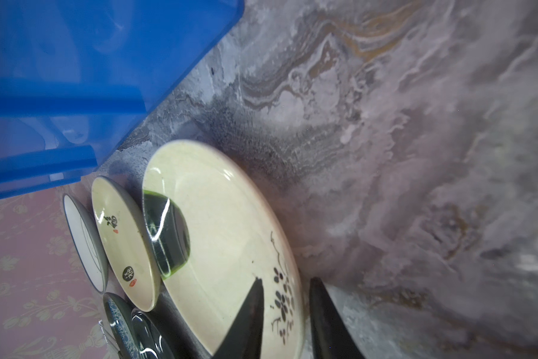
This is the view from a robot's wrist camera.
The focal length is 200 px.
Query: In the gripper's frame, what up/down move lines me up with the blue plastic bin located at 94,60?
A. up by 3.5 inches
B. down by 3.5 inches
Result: A
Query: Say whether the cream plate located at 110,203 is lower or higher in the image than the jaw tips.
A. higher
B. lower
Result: A
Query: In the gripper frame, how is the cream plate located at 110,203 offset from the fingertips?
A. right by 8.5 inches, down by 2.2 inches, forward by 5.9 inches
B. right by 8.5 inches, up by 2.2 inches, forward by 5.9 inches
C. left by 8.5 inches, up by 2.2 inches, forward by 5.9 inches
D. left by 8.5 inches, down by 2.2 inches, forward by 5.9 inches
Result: D
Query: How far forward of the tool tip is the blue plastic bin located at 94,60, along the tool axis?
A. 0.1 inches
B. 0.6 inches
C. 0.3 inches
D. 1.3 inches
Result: D
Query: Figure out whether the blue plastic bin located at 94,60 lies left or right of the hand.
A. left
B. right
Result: A
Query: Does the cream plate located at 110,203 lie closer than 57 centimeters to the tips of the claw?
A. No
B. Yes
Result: B
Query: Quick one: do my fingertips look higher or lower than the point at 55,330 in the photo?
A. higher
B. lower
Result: A
